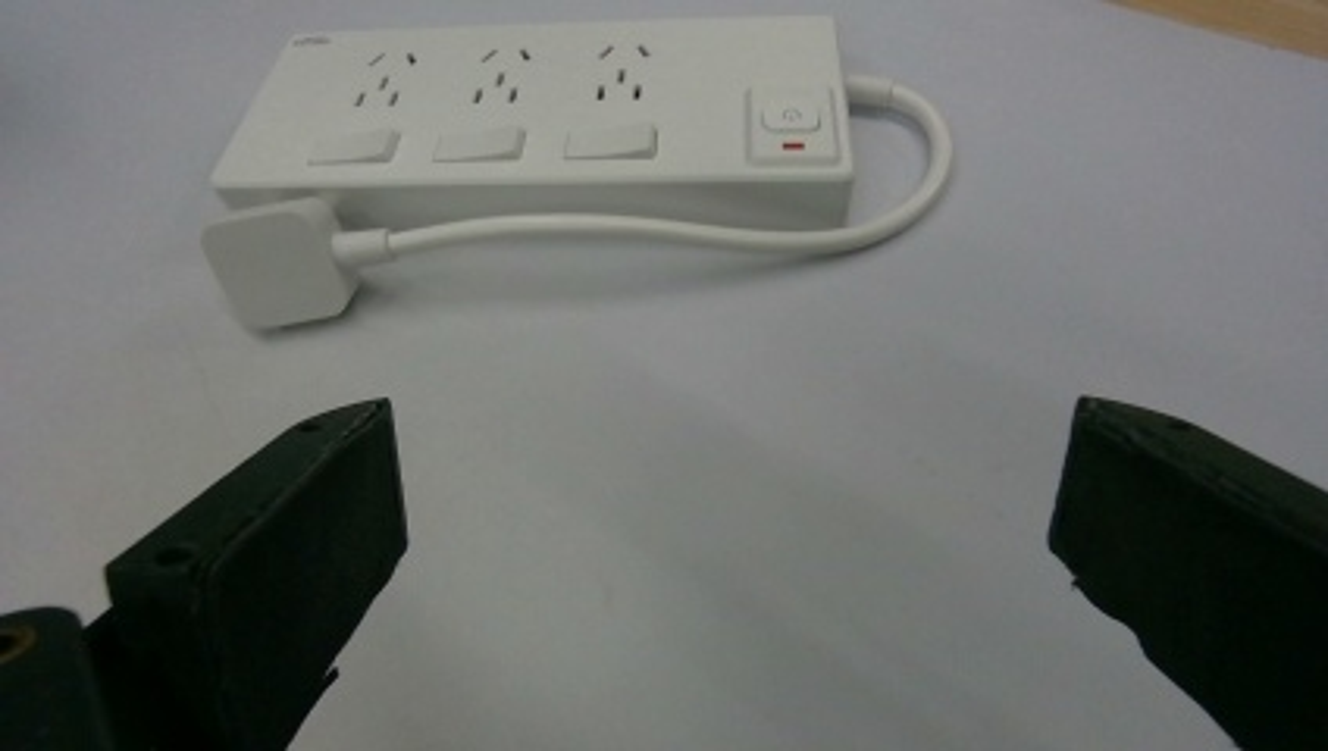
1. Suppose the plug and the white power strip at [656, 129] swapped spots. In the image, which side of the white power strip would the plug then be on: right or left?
right
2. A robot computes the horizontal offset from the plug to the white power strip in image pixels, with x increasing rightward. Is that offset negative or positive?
positive
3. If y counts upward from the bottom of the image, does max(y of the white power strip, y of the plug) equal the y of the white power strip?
yes
